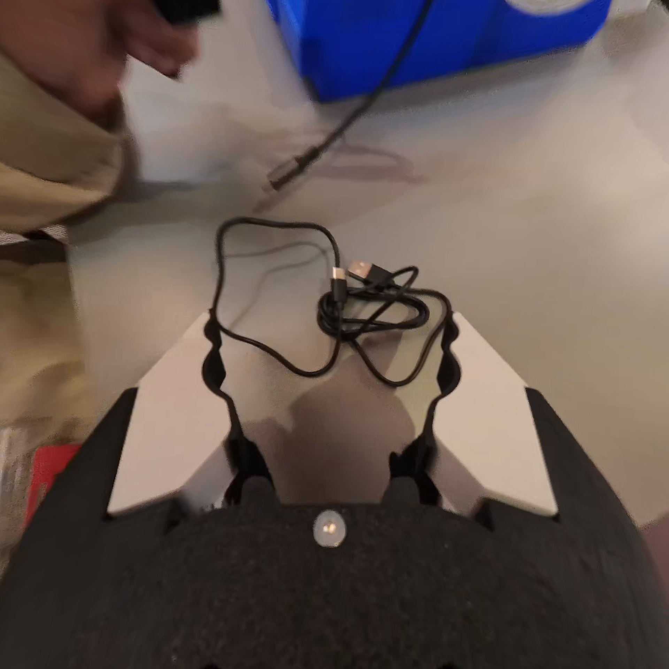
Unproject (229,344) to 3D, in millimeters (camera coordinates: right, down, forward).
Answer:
(-67, 7, 180)

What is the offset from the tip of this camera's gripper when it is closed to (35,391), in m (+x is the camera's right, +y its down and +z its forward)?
(-0.186, 0.051, 0.024)

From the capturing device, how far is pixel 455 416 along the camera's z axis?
75 millimetres

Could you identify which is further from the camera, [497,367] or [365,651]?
[497,367]

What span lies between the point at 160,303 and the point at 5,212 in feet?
0.276

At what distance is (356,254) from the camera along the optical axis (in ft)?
0.657

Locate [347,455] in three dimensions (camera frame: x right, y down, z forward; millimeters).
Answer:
(8, 71, 165)

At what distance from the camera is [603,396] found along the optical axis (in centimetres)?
17.8

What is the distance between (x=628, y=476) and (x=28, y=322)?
41.0cm

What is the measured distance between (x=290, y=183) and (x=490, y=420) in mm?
210

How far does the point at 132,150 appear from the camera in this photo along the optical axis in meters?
0.218

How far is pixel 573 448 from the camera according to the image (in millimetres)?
67

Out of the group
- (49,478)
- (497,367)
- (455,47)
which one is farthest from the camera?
(455,47)

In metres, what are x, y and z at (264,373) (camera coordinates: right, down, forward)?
(-0.044, 0.024, 0.176)

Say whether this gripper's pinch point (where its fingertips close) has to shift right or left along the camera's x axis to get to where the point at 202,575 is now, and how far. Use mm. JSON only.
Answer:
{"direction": "left", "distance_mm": 20}

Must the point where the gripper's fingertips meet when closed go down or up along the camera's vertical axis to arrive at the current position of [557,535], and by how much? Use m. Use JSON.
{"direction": "down", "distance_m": 0.052}

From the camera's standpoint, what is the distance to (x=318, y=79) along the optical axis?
21.5 centimetres

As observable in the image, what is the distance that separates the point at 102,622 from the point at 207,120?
0.964ft

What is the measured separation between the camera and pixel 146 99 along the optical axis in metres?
0.231

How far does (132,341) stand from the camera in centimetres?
17.9

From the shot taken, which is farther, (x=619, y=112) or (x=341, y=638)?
(x=619, y=112)

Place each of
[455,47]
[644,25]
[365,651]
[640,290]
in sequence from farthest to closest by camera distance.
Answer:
[644,25]
[455,47]
[640,290]
[365,651]

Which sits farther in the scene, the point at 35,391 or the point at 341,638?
the point at 35,391

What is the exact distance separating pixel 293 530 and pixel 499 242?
0.744ft

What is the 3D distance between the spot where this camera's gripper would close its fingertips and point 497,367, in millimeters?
85

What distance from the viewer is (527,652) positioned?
1.46 inches

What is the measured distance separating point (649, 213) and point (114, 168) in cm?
39.5
